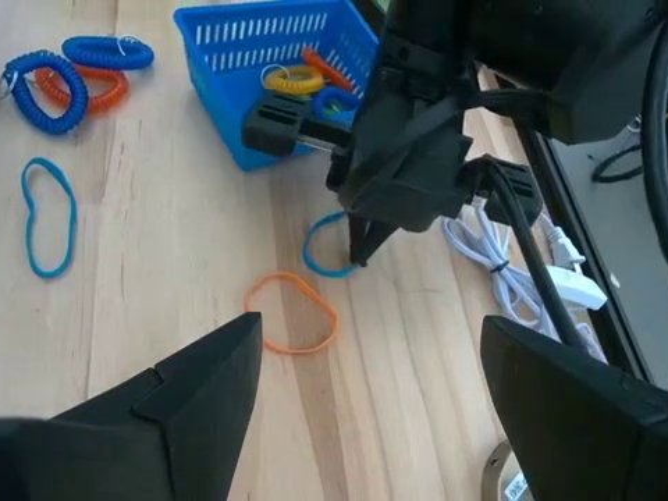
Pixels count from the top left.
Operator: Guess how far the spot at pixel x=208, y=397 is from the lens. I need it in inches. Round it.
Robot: 3 inches
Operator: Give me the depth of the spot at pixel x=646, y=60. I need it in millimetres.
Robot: 173 millimetres
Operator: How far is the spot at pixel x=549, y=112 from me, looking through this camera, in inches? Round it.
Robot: 7 inches
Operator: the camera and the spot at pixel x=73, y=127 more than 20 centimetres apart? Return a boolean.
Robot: True
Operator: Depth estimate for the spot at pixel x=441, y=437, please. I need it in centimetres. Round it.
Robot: 30 centimetres
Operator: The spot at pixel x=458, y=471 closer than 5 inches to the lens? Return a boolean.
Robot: False
